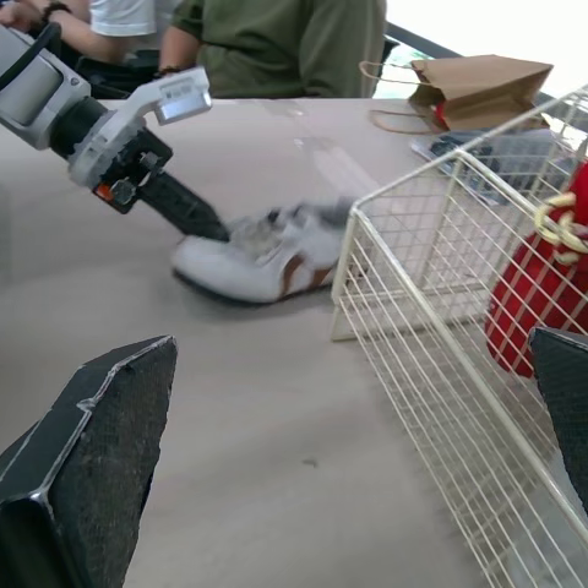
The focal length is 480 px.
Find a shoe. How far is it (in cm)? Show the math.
Position in the image: (282, 254)
Endpoints: (256, 218), (281, 299)
Size in the image = sqrt((281 - 256)^2 + (299 - 218)^2) = 85 px
Real size: about 6.6 cm
Distance from the camera = focal length * real size / size in the image = 480 * 6.6 / 85 = 37.3 cm
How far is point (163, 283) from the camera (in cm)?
35.5
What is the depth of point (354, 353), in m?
0.33
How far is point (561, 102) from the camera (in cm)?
26.8
